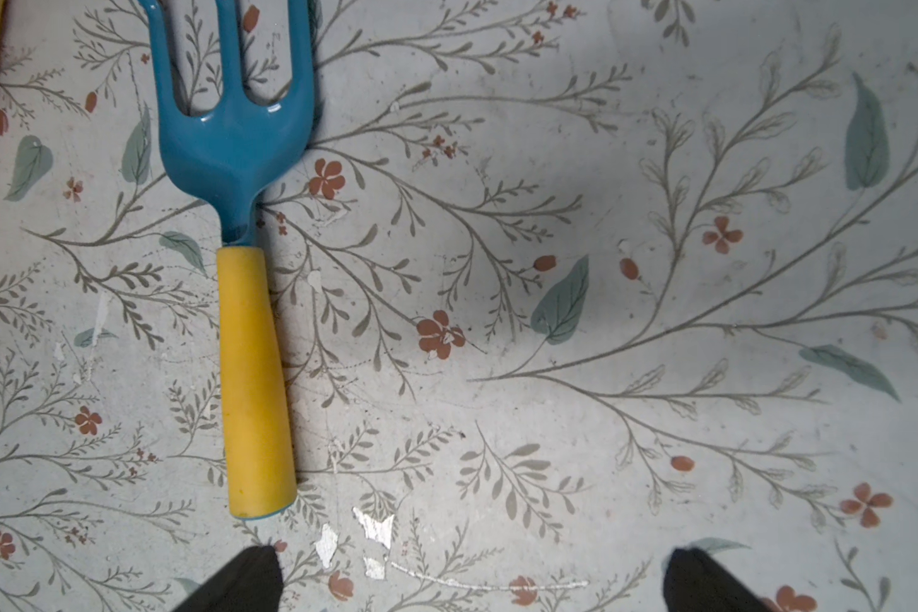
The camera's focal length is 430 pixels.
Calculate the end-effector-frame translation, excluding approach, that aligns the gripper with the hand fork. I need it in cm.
10.6 cm left, 7.1 cm up.

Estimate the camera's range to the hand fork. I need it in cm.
Approximately 17.7 cm.

